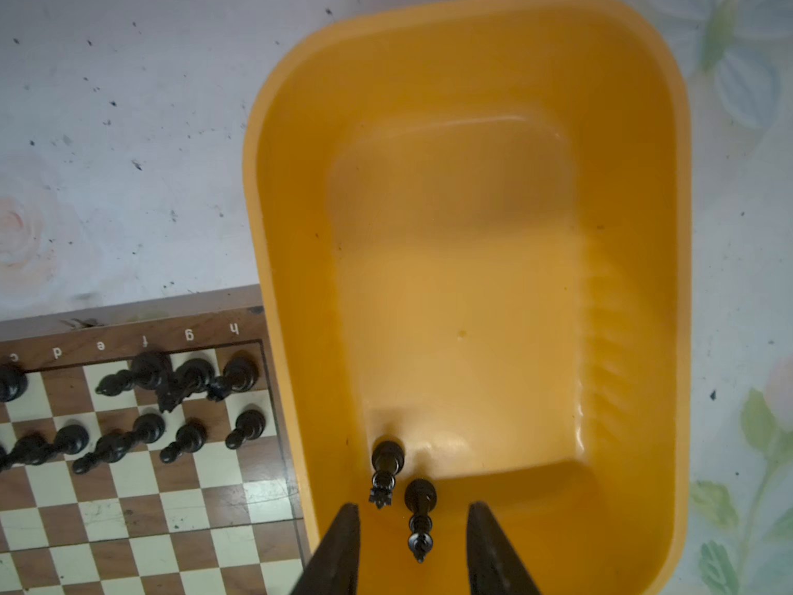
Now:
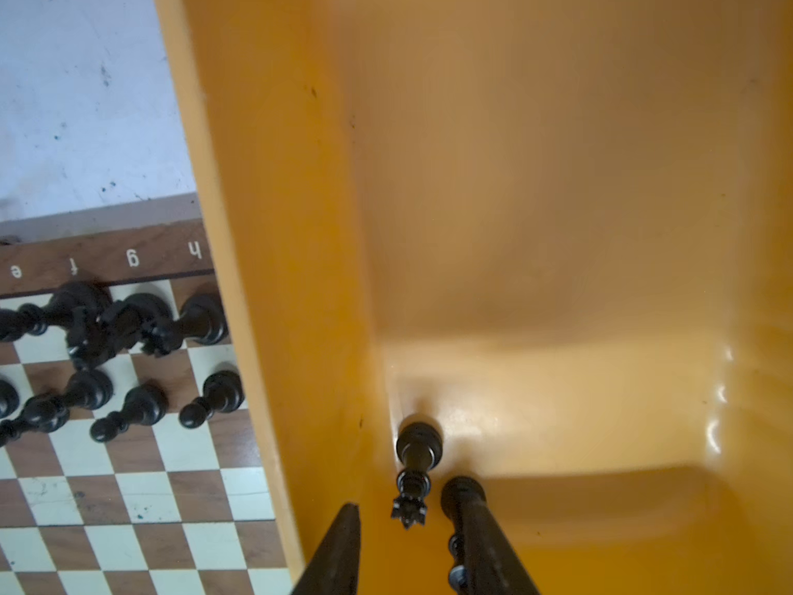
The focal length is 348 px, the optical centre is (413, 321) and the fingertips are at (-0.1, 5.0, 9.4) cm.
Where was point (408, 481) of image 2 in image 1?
[380, 478]
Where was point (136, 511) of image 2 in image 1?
[173, 522]
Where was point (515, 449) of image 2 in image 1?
[455, 456]
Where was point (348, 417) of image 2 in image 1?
[339, 436]
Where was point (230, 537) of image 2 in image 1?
[248, 537]
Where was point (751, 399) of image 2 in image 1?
[596, 413]
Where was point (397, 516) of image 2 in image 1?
[373, 500]
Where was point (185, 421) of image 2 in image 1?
[231, 447]
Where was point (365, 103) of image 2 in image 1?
[348, 236]
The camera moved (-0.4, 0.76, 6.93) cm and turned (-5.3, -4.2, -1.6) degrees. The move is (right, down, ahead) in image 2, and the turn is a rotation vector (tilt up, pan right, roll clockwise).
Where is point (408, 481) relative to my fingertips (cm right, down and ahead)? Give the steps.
In image 1: (380, 478)
Lens distortion: small, but non-square pixels can throw off triangulation
Estimated depth ≈ 11.9 cm
Right of the camera ≈ -0.2 cm
Down from the camera ≈ 5.1 cm
From the fingertips = (right, down, depth) - fingertips = (-0.2, 5.1, 11.9) - (-0.1, 5.0, 9.4) = (-0.1, 0.1, 2.5) cm
If I closed now, would that point be between the fingertips? no
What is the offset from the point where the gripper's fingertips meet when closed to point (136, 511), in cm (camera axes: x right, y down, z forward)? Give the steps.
In image 1: (173, 522)
Lens distortion: small
With the camera's turn undone = (173, 522) rotated by (5.3, 4.2, 1.6) degrees = (214, 468)
Disparity in x = 214 - 136 = 78 px
Pixels from centre = 214 - 413 = -199 px
Depth = (focal length * move right - pixels from centre * move ahead) / disparity = (348 * (-0.4) - (-199) * 6.93) / 78 = (-139.2 - (-1379.07)) / 78 = 1239.87 / 78 = 15.9 cm
Right of the camera ≈ -12.7 cm
Down from the camera ≈ 8.0 cm
From the fingertips = (right, down, depth) - fingertips = (-12.7, 8.0, 15.9) - (-0.1, 5.0, 9.4) = (-12.6, 3.0, 6.5) cm
If I closed now, would that point be between the fingertips? no
